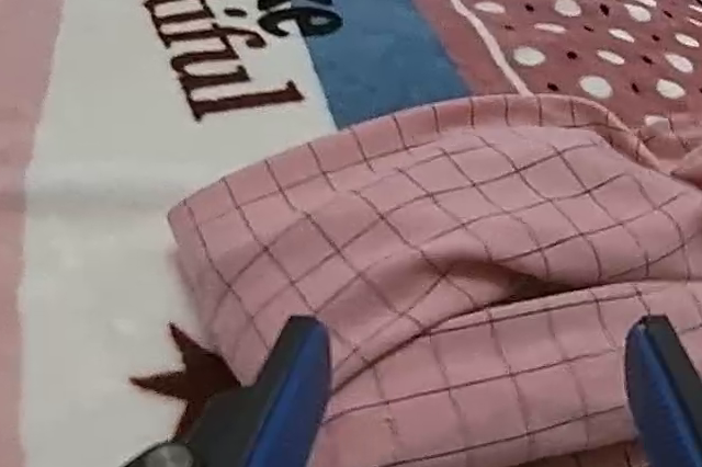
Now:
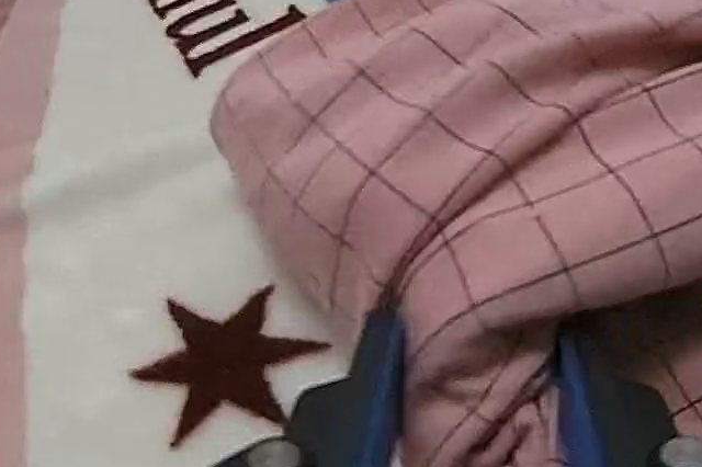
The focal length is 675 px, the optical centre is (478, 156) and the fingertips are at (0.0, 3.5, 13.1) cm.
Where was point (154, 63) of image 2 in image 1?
[156, 90]
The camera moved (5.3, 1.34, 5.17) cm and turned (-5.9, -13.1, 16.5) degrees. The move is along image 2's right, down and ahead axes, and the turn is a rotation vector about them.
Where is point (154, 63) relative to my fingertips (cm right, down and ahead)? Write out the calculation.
In image 1: (156, 90)
Lens distortion: significant, but it mostly cancels in the depth
With the camera's turn undone = (156, 90) rotated by (5.9, 13.1, -16.5) degrees = (312, 95)
Parallax in x = 312 - 154 = 158 px
Pixels from centre = 312 - 478 = -166 px
Depth = (focal length * move right - pixels from centre * move ahead) / parallax = (675 * 5.3 - (-166) * 5.17) / 158 = (3577.5 - (-858.22)) / 158 = 4435.72 / 158 = 28.1 cm
Right of the camera: about -14.8 cm
Down from the camera: about -4.3 cm
Offset = (right, down, depth) - fingertips = (-14.8, -4.3, 28.1) - (0.0, 3.5, 13.1) = (-14.8, -7.8, 15.0) cm
Between the fingers? no
